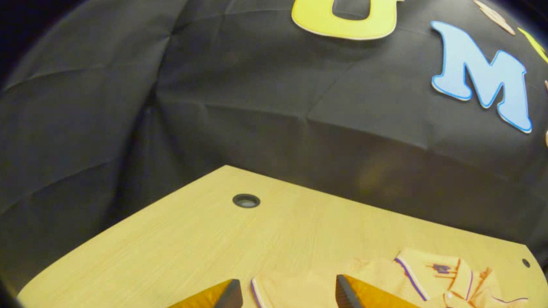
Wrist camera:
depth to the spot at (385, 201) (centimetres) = 46.5
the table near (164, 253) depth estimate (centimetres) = 23.3
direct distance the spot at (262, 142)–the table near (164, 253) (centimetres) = 41.5
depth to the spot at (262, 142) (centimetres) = 58.0
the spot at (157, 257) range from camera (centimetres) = 22.1
